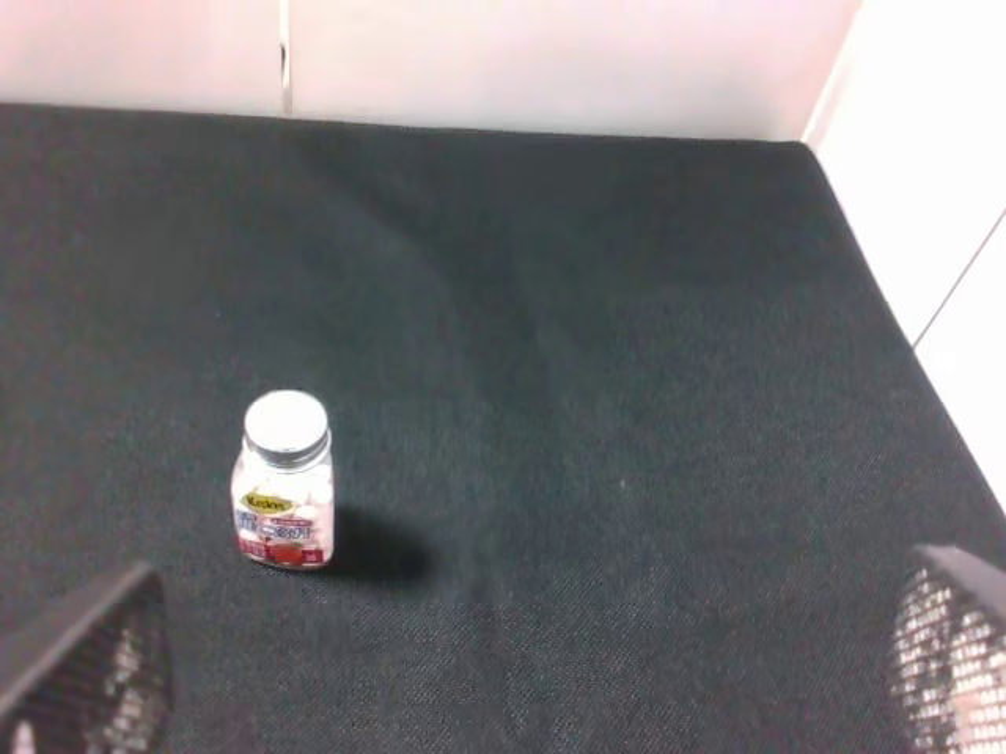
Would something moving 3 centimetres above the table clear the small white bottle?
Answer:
no
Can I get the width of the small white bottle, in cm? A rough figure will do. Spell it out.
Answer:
four centimetres
